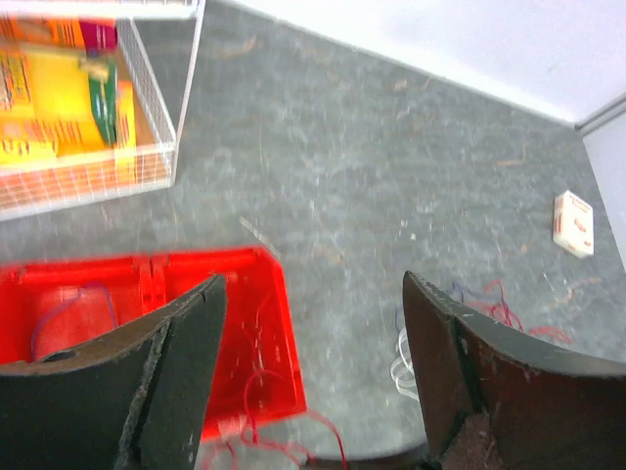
Distance from camera to the spot at pixel (x=67, y=169): does it exceed 58 centimetres? Return a boolean. Answer: False
Distance from camera to the spot at pixel (x=23, y=52): does it exceed 20 centimetres? Return a boolean. Answer: True
Distance from camera to the spot at pixel (x=143, y=346): does it exceed 20 centimetres? Return a boolean. Answer: False
Distance from camera to the spot at pixel (x=111, y=312): does it exceed 83 centimetres? Return a boolean. Answer: False
Distance from camera to the spot at pixel (x=411, y=249): does it exceed 83 centimetres? Return a boolean. Answer: False
Distance from camera to the spot at pixel (x=326, y=188): does it exceed 30 centimetres? Return a boolean. Answer: True
How far back from the lens is the spot at pixel (x=334, y=92) in cm? Answer: Around 61.2 centimetres.
